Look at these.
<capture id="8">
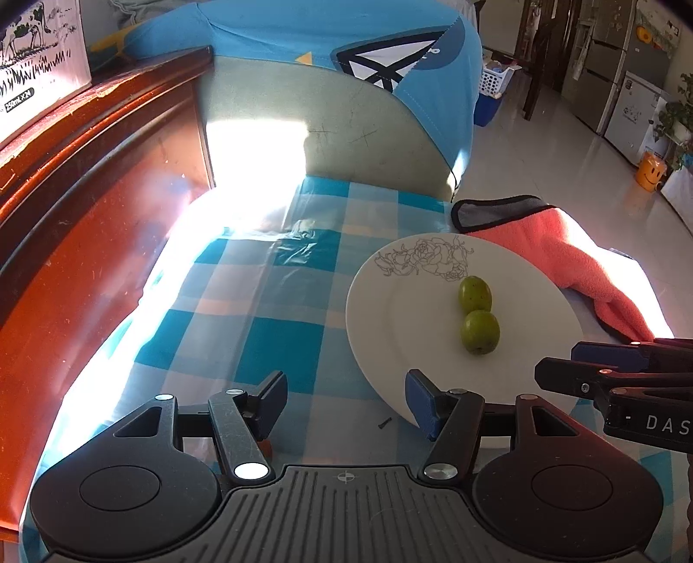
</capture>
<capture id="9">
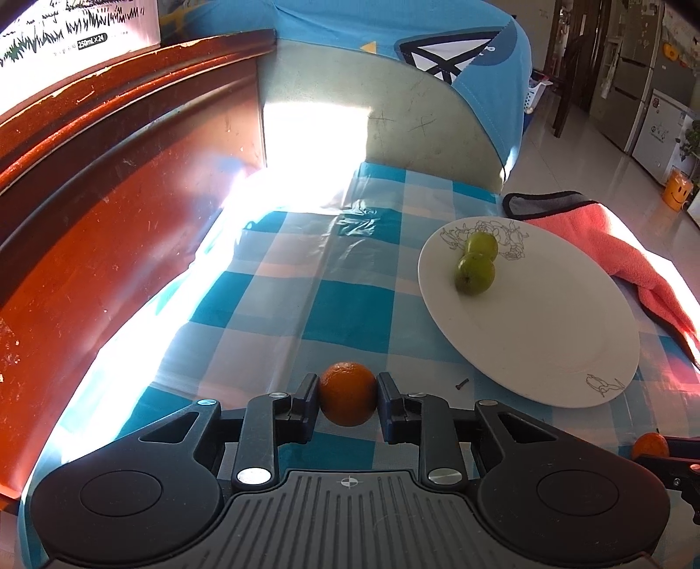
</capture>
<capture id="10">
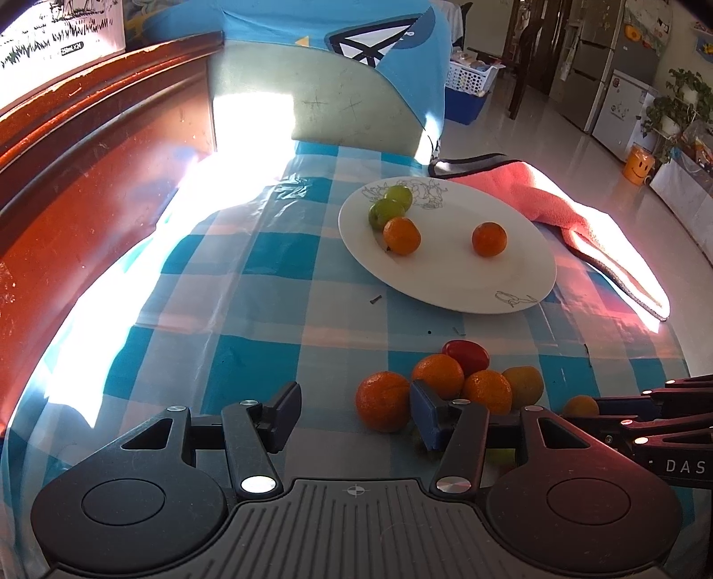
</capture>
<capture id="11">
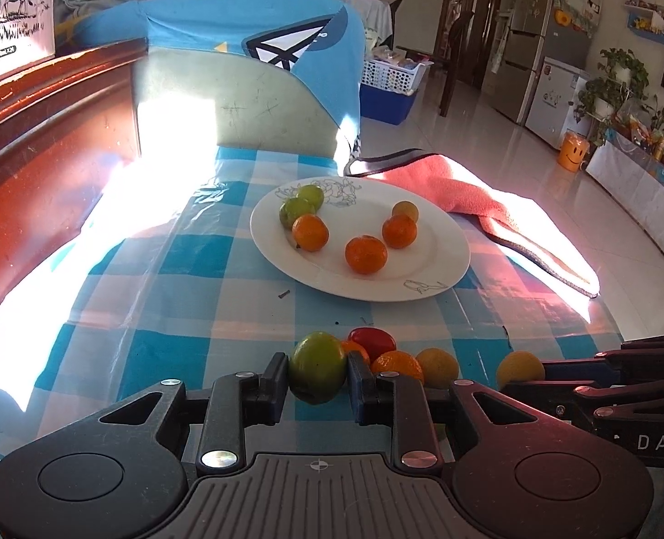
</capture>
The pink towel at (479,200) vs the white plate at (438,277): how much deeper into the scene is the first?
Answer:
0.084 meters.
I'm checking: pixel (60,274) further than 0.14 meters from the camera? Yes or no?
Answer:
Yes.
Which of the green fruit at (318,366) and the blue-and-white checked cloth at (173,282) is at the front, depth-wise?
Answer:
The green fruit.
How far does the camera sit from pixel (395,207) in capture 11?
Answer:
0.330 meters.
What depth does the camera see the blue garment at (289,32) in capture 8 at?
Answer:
0.238 meters.
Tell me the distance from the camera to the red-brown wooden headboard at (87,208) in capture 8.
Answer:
0.176 meters.
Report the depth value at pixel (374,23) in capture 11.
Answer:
1.962 meters.
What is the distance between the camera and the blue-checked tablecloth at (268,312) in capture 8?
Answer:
0.249 meters.
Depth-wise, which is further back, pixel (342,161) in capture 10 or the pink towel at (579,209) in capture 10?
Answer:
Pixel (342,161) in capture 10.
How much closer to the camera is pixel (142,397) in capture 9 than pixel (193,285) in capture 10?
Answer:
0.066 meters.
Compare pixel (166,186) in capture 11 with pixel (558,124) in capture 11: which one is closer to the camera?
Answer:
Pixel (166,186) in capture 11.
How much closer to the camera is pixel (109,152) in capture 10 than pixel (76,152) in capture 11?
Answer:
0.067 meters.
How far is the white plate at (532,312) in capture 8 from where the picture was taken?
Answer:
0.254 meters.
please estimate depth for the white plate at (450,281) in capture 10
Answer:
0.256 meters.
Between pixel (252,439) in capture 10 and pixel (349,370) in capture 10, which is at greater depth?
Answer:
Pixel (349,370) in capture 10.
